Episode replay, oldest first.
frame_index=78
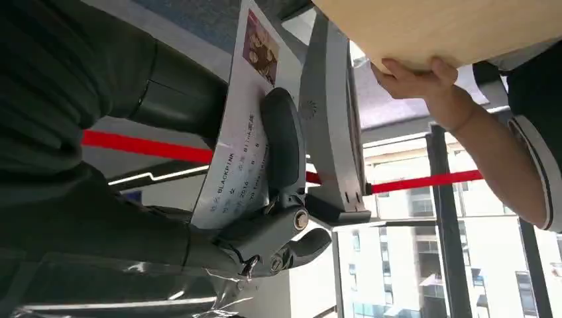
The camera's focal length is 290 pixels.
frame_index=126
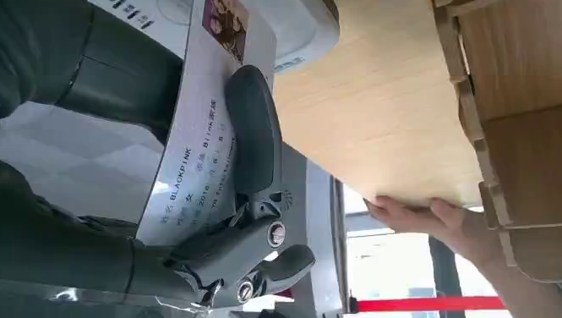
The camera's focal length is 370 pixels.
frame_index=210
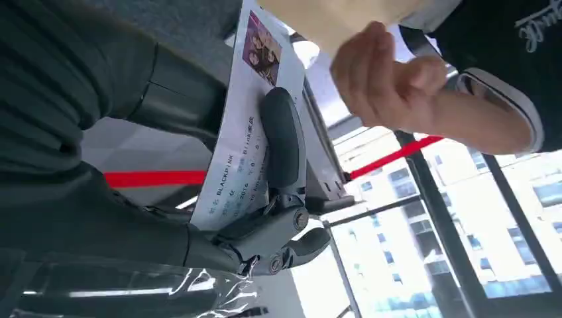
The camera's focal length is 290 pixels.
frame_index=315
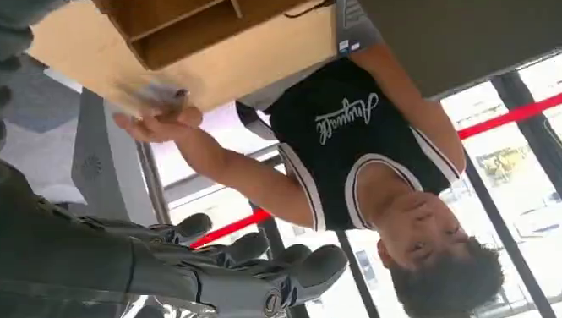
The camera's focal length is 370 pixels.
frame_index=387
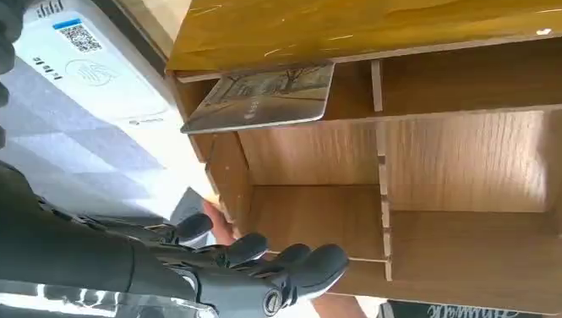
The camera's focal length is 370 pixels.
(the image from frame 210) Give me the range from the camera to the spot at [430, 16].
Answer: 75.0 centimeters
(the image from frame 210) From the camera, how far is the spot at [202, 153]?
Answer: 282.9 centimeters
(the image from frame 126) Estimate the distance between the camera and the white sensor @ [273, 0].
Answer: 15.9 centimeters
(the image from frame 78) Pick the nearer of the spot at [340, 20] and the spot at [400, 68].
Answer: The spot at [340, 20]
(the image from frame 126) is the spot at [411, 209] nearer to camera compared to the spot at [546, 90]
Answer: No
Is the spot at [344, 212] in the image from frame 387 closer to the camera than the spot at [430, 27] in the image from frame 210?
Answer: Yes
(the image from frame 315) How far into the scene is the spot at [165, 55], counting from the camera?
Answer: 32.0 centimeters
